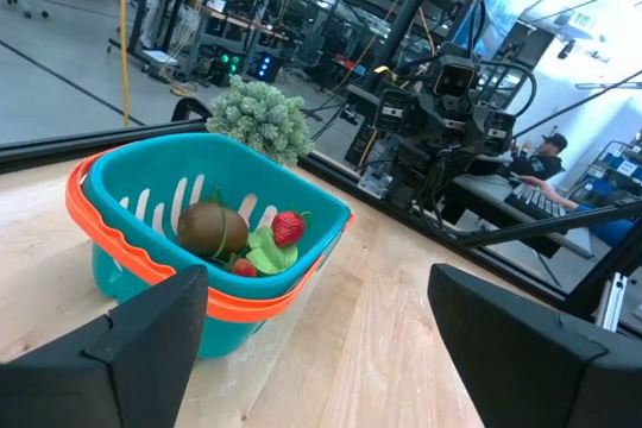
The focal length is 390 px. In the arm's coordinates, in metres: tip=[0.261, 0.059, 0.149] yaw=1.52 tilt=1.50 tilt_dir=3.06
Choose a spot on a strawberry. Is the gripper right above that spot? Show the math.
Strawberry: at (288, 226)
Spot straight below the gripper: below the picture
Error right in the picture ≈ 0.027 m
Error up in the picture ≈ 0.233 m
Picture right, in the arm's axes = (cos(yaw), sin(yaw)) = (cos(1.52), sin(1.52)) = (0.051, 0.999)
Picture up, in the arm's axes = (-sin(yaw), cos(yaw)) = (-0.999, 0.051)
Move = error right × picture right + error up × picture up = 0.027 × (0.051, 0.999) + 0.233 × (-0.999, 0.051) = (-0.231, 0.039) m
Target = tip + move = (0.261, 0.059) + (-0.231, 0.039) = (0.030, 0.098) m
Distance to move = √((-0.231)² + 0.039²) = 0.234 m
Lined up (within 0.02 m)? 0.234 ≥ 0.02, so no
